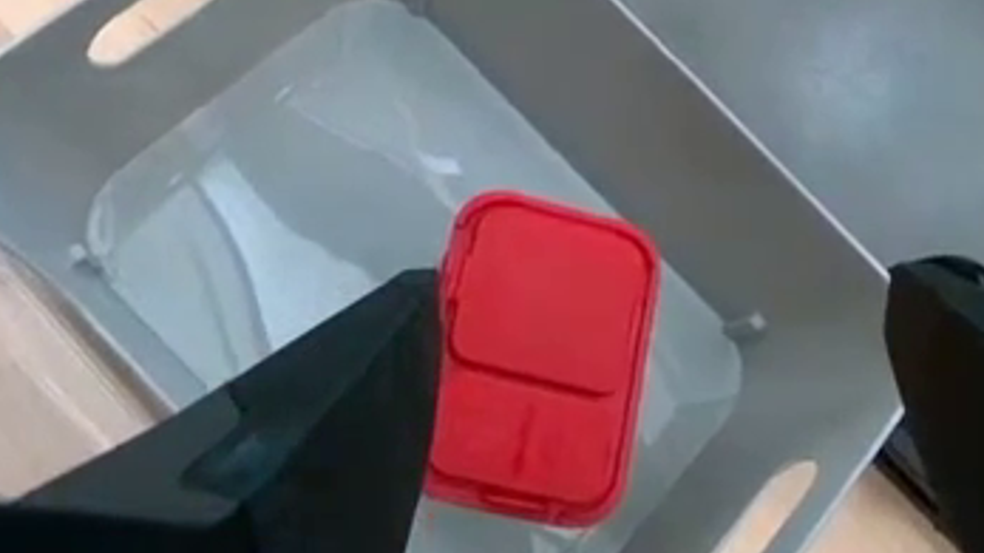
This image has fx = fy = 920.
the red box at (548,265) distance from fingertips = 91 millimetres
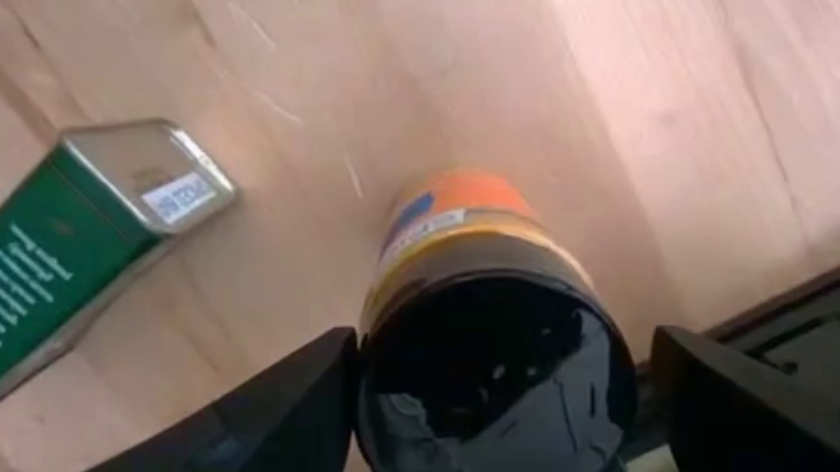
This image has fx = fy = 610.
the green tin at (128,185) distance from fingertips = 99 millimetres
